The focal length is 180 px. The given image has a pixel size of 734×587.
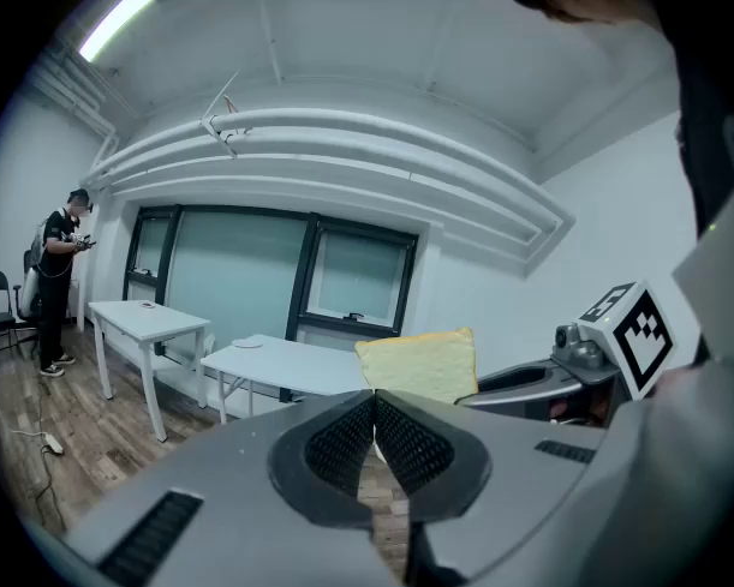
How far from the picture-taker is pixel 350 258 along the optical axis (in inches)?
59.69

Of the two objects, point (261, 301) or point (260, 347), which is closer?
point (260, 347)

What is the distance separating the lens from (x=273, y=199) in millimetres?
1257

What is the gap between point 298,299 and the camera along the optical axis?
4.603ft

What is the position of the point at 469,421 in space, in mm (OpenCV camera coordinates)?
(43, 55, 61)

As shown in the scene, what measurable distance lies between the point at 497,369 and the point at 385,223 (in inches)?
61.23

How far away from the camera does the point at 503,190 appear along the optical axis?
93.5cm

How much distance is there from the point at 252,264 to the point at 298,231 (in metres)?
0.511

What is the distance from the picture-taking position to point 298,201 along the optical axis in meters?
1.235

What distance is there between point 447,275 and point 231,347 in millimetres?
1460

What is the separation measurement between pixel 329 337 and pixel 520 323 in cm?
168.4

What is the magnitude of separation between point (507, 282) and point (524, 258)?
323 millimetres

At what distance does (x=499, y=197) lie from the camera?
0.967 meters

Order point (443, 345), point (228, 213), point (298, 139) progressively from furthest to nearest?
point (228, 213) → point (298, 139) → point (443, 345)

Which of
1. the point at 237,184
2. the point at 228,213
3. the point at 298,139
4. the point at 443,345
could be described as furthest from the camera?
the point at 228,213

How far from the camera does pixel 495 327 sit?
1.273 meters

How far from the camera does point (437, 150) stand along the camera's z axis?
78.7 cm

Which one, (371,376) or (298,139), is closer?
(371,376)

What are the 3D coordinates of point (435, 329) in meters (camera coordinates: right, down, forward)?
(0.495, 0.260, 1.246)

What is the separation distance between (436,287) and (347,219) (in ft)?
2.966

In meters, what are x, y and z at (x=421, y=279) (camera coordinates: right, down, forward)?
(0.374, -0.101, 1.223)

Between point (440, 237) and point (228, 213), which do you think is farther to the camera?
point (228, 213)

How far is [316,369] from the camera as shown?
848 millimetres
